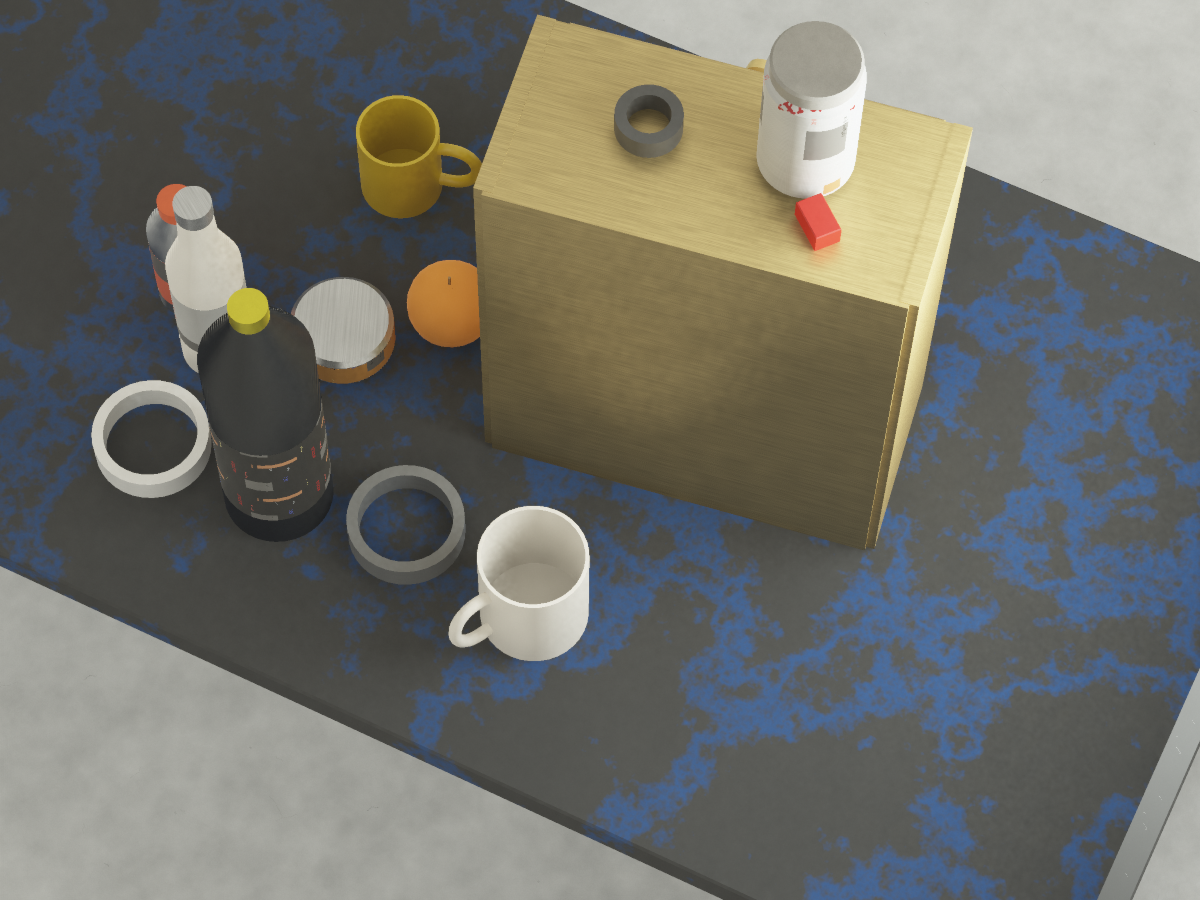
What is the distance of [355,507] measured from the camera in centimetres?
280.6

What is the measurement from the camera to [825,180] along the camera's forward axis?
2473mm

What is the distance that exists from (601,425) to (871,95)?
128.3cm

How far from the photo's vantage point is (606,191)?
2.499m

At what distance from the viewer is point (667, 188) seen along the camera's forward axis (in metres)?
2.501

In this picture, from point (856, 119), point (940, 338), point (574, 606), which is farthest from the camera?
point (940, 338)

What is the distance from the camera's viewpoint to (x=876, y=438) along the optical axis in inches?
104.10

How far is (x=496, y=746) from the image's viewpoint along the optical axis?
274.2cm

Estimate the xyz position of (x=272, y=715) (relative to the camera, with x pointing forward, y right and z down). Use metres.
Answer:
(3.612, -0.335, 0.272)

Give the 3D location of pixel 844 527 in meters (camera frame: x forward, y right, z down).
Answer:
(2.793, 0.193, 0.061)

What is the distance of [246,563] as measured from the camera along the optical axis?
2809 millimetres

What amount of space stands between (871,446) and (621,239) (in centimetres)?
29.0

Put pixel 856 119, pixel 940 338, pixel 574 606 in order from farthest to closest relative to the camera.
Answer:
pixel 940 338 → pixel 574 606 → pixel 856 119

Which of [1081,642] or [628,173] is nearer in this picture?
[628,173]

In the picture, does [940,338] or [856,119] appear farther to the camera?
[940,338]

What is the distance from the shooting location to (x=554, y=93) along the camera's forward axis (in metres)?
2.535

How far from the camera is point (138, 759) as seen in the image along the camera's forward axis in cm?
359.0

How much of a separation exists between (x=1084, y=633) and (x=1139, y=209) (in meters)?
1.192

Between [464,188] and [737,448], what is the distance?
0.391 m

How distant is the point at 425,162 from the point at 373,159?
1.69 inches

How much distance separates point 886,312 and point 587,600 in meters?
0.408

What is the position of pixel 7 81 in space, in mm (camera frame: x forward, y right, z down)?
(3008, -505, -314)
